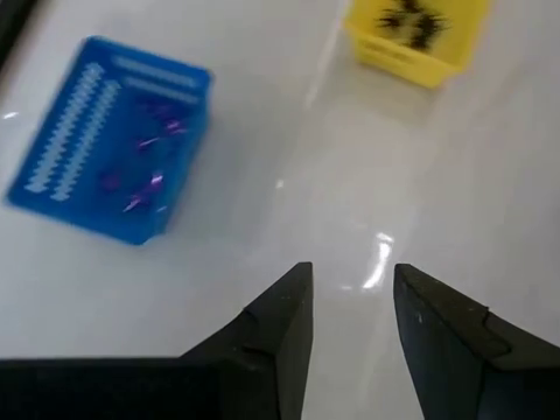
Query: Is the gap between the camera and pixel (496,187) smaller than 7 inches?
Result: no
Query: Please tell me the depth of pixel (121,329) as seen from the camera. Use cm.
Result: 33.7 centimetres
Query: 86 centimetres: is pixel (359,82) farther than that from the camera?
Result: no
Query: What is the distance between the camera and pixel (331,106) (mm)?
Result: 369 millimetres
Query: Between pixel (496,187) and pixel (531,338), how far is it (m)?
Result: 0.329 metres
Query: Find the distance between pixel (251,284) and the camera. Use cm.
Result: 33.8 centimetres
